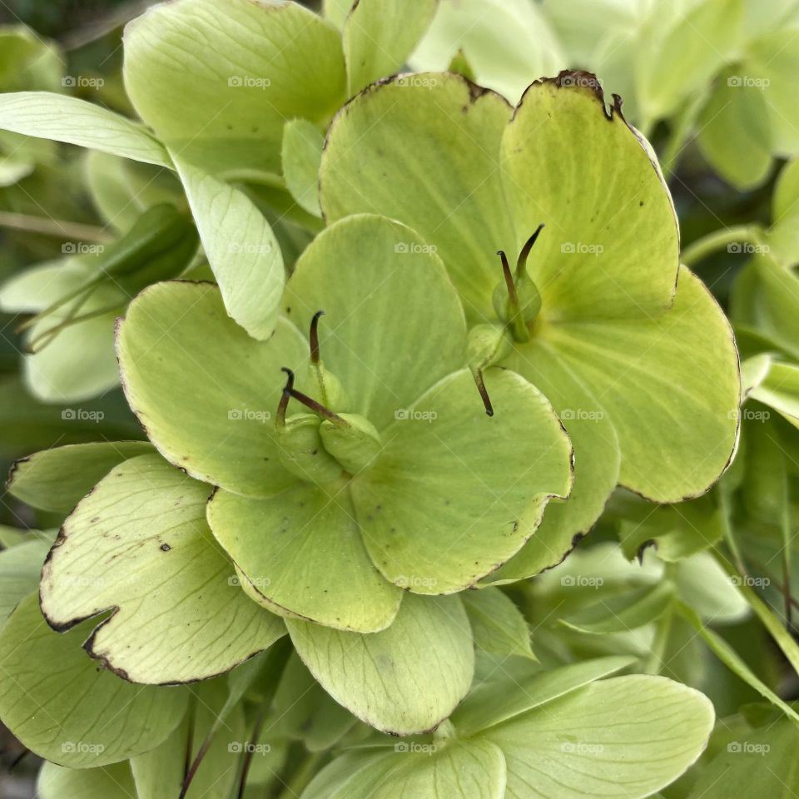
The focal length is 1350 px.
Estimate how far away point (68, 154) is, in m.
0.256
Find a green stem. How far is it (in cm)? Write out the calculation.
Position in the image: (721, 242)
Endpoints: (681, 256), (761, 228)
Apparent size = sqrt((761 - 681)**2 + (256 - 228)**2) = 85 px
Actual size ~ 1.3 cm
Depth = focal length * actual size / apparent size = 1350 * 1.3 / 85 = 20.6 cm
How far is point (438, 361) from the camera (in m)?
0.166
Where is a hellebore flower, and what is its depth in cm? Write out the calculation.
Position in the image: (566, 280)
Endpoints: (416, 76), (703, 488)
Apparent size = sqrt((703 - 416)**2 + (488 - 76)**2) = 502 px
Actual size ~ 6.1 cm
Depth = focal length * actual size / apparent size = 1350 * 6.1 / 502 = 16.4 cm
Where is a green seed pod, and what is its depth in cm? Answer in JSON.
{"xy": [305, 449], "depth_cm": 15.9}
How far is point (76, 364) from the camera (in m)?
0.214
